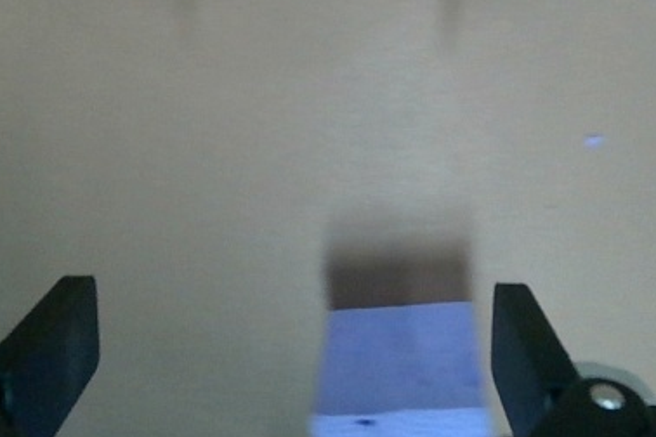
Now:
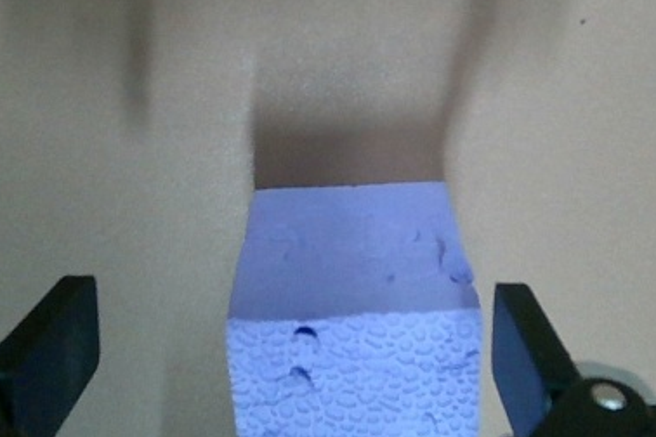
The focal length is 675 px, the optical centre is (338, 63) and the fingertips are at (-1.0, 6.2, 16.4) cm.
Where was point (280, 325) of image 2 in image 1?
[349, 418]
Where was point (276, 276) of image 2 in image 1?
[345, 380]
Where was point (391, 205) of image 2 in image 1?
[427, 322]
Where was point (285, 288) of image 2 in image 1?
[352, 390]
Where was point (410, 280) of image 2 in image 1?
[441, 383]
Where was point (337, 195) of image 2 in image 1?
[387, 314]
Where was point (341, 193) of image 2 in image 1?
[390, 312]
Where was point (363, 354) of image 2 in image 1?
out of view
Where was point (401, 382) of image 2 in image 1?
out of view
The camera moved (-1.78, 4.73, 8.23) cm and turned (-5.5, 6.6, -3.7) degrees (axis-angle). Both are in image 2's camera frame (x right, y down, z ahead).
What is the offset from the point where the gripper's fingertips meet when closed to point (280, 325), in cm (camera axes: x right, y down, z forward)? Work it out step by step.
Same point in image 1: (349, 418)
Lens distortion: too large to triangulate
Depth ~ 14.4 cm
Right of the camera = (x - centre x) * depth / focal length = (280 - 338) * 14.4 / 675 = -1.2 cm
Down from the camera = (y - centre y) * depth / focal length = (325 - 63) * 14.4 / 675 = 5.6 cm
From the fingertips = (right, down, depth) - fingertips = (-1.2, 5.6, 14.4) - (-1.0, 6.2, 16.4) = (-0.2, -0.6, -2.0) cm
Between the fingers? yes
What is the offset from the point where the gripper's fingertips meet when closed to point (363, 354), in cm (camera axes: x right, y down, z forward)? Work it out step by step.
Same point in image 1: out of view, so can't triangulate
Depth ~ 14.6 cm
Right of the camera = (x - centre x) * depth / focal length = (363 - 338) * 14.6 / 675 = 0.5 cm
Down from the camera = (y - centre y) * depth / focal length = (354 - 63) * 14.6 / 675 = 6.3 cm
From the fingertips = (right, down, depth) - fingertips = (0.5, 6.3, 14.6) - (-1.0, 6.2, 16.4) = (1.5, 0.1, -1.8) cm
Between the fingers? yes
